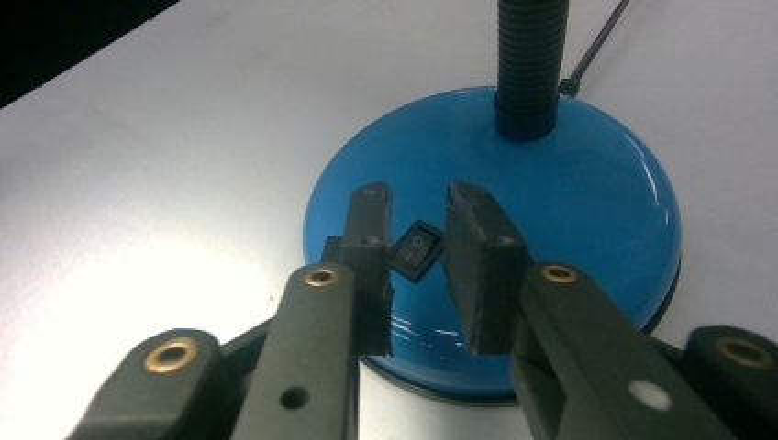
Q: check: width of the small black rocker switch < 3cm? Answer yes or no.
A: Yes.
